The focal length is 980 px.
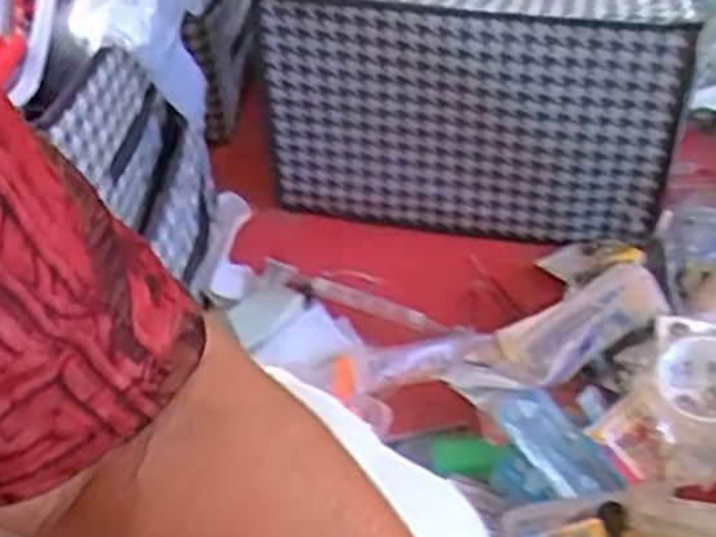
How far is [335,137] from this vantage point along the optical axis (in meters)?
0.986

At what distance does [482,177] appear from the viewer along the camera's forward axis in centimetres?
98.1

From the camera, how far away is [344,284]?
0.915 meters

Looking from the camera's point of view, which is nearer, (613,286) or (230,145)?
(613,286)

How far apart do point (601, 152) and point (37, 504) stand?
73.8cm

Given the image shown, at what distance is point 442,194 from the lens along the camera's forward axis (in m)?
1.009

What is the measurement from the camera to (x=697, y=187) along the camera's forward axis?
41.39 inches

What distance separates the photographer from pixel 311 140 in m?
0.995

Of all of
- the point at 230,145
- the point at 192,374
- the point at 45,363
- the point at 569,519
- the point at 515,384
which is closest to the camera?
the point at 45,363

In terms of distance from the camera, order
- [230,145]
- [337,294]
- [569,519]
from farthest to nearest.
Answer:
1. [230,145]
2. [337,294]
3. [569,519]

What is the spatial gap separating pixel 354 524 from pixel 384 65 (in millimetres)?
690

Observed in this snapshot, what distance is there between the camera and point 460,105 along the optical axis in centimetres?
92.1

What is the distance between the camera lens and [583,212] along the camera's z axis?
3.239 ft

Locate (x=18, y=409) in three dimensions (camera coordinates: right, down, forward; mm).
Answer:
(-86, 36, 260)

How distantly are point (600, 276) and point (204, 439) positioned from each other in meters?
0.649

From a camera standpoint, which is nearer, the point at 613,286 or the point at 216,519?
the point at 216,519

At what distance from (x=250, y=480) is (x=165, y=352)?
4.5 cm

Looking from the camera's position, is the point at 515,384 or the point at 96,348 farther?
the point at 515,384

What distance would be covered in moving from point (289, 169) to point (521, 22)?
0.302m

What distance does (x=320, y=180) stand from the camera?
3.381ft

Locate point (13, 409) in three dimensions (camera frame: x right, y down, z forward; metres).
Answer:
(-0.087, 0.036, 0.259)

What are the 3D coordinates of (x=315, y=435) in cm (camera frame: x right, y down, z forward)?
(-1.2, 4.9, 29.4)

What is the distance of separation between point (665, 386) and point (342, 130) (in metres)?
0.402
